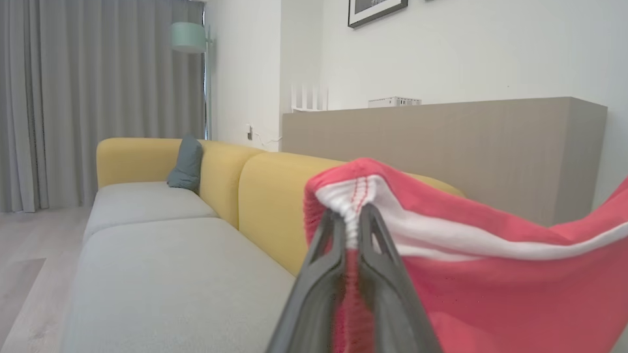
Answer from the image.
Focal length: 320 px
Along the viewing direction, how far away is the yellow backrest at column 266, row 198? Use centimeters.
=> 130.0
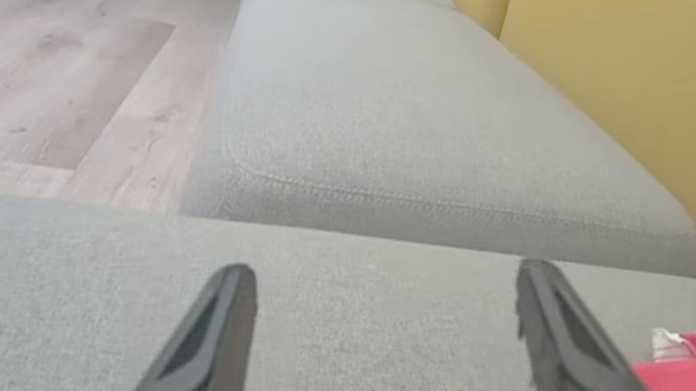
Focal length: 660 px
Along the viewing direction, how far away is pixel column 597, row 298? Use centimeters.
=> 44.6
